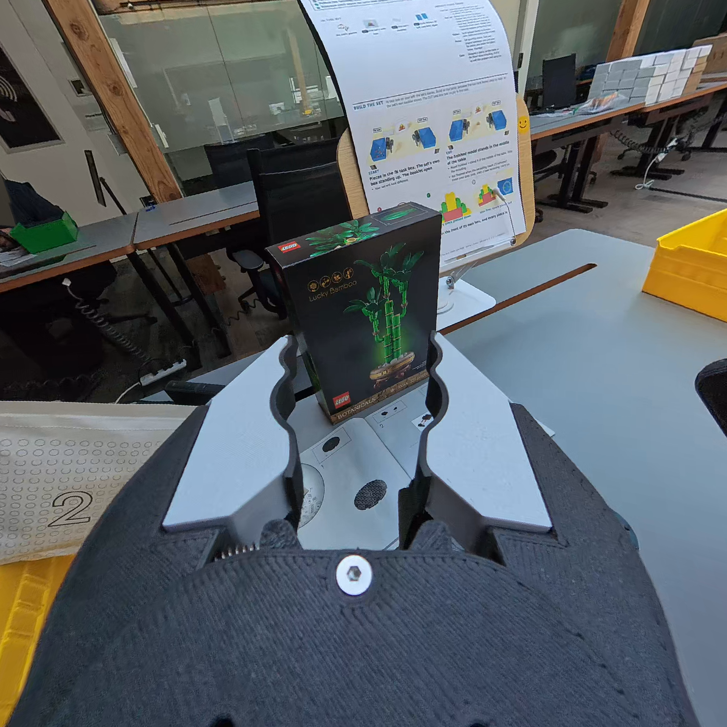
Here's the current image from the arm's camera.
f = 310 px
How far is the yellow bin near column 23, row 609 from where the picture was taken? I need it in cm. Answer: It's 27.9 cm away.
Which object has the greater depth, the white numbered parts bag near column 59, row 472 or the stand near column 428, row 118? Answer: The stand, it's more distant.
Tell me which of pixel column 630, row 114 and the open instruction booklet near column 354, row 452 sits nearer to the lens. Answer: Pretty sure it's the open instruction booklet near column 354, row 452.
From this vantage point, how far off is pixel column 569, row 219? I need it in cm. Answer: Looks like 275.8 cm.
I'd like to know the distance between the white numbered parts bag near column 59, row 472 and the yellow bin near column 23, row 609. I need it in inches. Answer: Approximately 5.8 in.
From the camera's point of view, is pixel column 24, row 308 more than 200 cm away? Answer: No.
